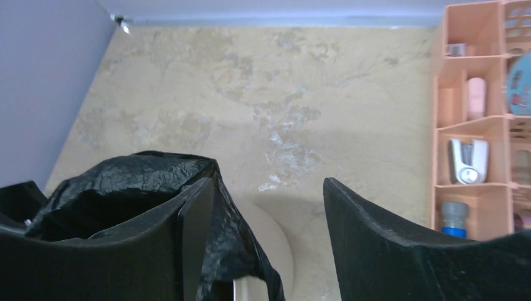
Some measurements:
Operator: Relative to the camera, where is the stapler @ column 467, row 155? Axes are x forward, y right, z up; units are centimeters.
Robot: (34.1, 24.9, 0.0)
